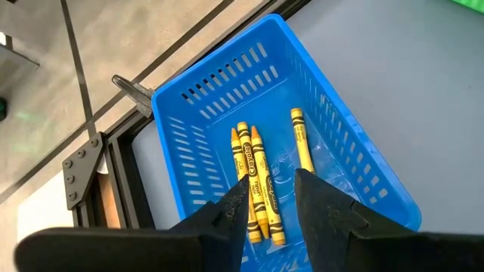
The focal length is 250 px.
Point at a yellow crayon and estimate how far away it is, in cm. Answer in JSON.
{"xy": [276, 230], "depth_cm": 17.1}
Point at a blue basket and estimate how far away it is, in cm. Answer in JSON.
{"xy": [258, 78], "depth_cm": 20.6}
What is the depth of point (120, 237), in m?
0.034
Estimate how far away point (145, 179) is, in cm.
24.3
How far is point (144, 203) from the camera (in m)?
0.228
